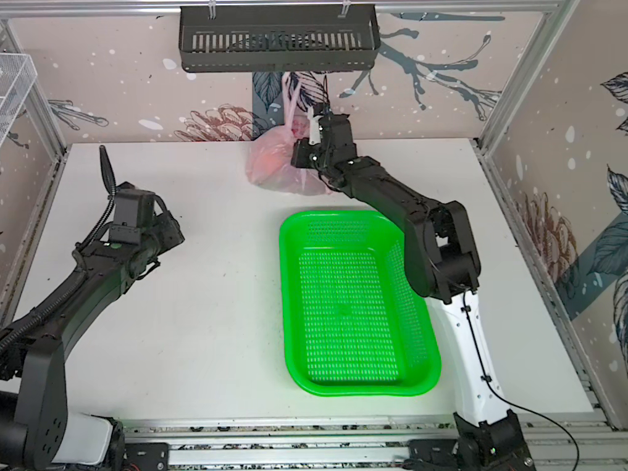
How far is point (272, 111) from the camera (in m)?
1.224
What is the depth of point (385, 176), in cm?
79.0
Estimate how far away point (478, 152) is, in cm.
126.8
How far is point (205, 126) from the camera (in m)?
1.257
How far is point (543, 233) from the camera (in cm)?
104.4
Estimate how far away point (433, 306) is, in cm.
67.5
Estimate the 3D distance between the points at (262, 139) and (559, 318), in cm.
77.9
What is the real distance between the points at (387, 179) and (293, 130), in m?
0.380
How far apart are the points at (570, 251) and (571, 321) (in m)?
0.150
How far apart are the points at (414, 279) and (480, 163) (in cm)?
69.0
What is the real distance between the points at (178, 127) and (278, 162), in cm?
32.3
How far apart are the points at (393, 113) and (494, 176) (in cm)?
32.8
